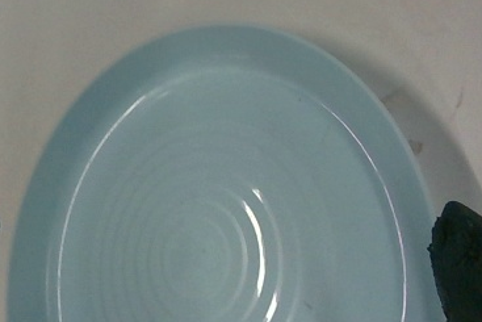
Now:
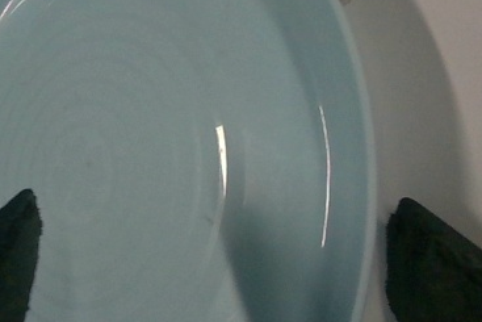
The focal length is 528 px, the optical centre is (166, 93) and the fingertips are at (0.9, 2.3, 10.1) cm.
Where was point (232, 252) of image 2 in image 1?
out of view
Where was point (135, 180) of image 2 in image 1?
[245, 268]
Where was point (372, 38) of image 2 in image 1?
[435, 183]
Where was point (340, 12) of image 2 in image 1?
[413, 159]
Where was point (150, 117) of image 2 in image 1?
[258, 219]
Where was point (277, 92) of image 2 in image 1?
[363, 214]
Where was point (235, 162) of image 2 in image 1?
[330, 264]
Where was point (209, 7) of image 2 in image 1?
[307, 140]
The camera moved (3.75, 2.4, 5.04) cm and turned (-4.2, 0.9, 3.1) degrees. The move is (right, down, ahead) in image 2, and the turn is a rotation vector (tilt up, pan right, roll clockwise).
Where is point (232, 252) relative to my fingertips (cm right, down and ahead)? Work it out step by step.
In image 1: out of view, so can't triangulate
Estimated depth ≈ 12.5 cm
Right of the camera = (x - centre x) · depth / focal length = (232 - 166) · 12.5 / 528 = 1.6 cm
Down from the camera = (y - centre y) · depth / focal length = (252 - 93) · 12.5 / 528 = 3.8 cm
From the fingertips = (right, down, depth) - fingertips = (1.6, 3.8, 12.5) - (0.9, 2.3, 10.1) = (0.7, 1.5, 2.4) cm
Between the fingers? no
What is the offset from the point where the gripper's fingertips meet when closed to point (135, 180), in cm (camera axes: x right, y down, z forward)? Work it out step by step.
In image 1: (245, 268)
Lens distortion: small
With the camera's turn undone = (245, 268) rotated by (4.2, -0.9, -3.1) degrees = (243, 221)
Parallax in x = 243 - 135 = 108 px
Pixels from centre = 243 - 166 = 77 px
Depth = (focal length · move right - pixels from centre · move ahead) / parallax = (528 · 3.75 - 77 · 5.04) / 108 = (1980 - 388.08) / 108 = 1591.92 / 108 = 14.7 cm
Right of the camera = (x - centre x) · depth / focal length = (135 - 166) · 14.7 / 528 = -0.9 cm
Down from the camera = (y - centre y) · depth / focal length = (180 - 93) · 14.7 / 528 = 2.4 cm
From the fingertips = (right, down, depth) - fingertips = (-0.9, 2.4, 14.7) - (0.9, 2.3, 10.1) = (-1.8, 0.1, 4.6) cm
Between the fingers? no
